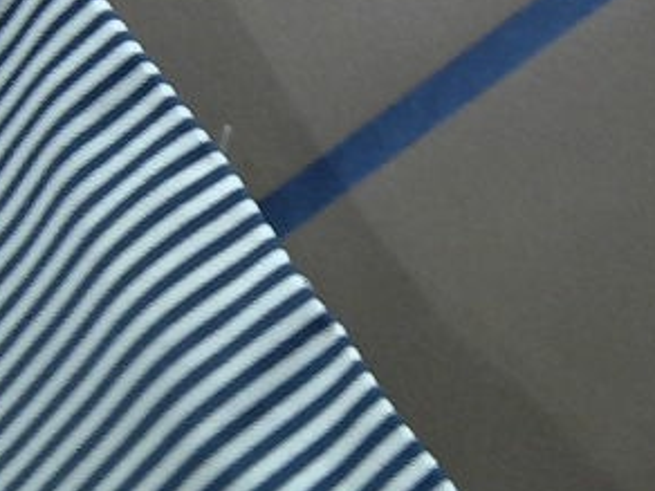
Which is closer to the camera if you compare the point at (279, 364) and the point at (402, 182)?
the point at (279, 364)
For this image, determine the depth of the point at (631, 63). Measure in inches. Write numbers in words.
eight inches
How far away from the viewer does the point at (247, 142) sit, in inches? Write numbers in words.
nine inches
